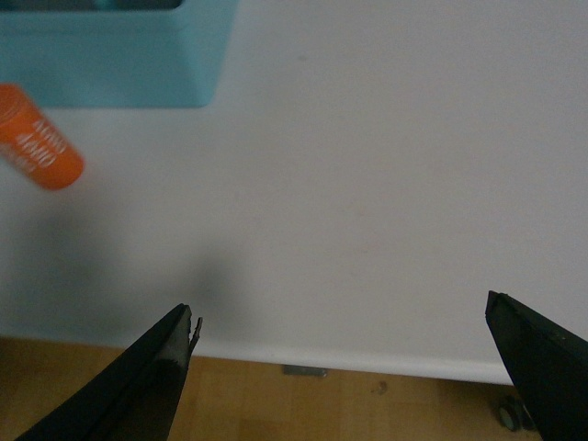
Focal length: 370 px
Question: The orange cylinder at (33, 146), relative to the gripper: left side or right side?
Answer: left

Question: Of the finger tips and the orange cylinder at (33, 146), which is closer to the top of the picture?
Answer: the orange cylinder at (33, 146)

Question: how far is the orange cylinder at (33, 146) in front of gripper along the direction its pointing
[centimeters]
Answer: 20.1

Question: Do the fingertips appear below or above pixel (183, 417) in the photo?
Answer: above

